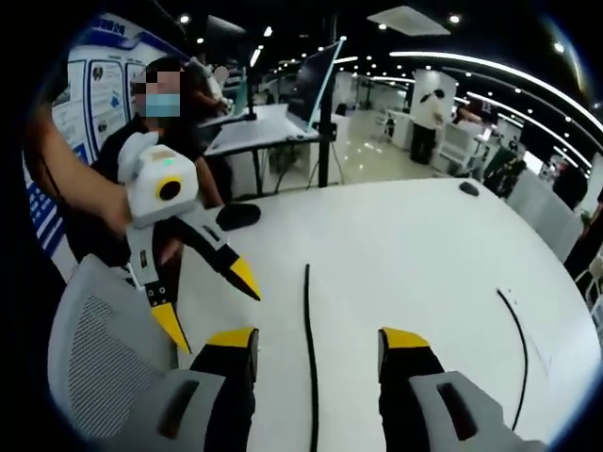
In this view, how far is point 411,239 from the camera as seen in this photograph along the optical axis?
1.258 feet

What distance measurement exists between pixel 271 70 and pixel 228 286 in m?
5.60

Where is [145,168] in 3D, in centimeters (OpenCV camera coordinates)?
(-13.9, -5.6, 11.9)

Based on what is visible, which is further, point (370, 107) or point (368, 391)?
point (370, 107)

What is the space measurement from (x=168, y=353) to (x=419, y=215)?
23.27 inches

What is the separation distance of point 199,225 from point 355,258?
254 millimetres

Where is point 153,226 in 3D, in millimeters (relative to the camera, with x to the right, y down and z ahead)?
(-157, -8, 154)

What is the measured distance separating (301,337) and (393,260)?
0.695 ft

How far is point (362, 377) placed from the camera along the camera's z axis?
19.1 centimetres

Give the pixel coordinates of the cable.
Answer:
(308,329)

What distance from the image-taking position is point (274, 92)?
13.332 ft

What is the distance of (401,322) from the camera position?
0.25m

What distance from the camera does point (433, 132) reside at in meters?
2.50

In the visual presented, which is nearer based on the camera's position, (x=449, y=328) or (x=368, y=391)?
(x=368, y=391)

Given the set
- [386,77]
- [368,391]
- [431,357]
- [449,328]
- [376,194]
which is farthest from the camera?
[386,77]

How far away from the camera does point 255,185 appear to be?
5.071ft

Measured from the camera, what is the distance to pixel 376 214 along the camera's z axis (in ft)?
1.46

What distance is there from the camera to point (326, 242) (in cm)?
37.0
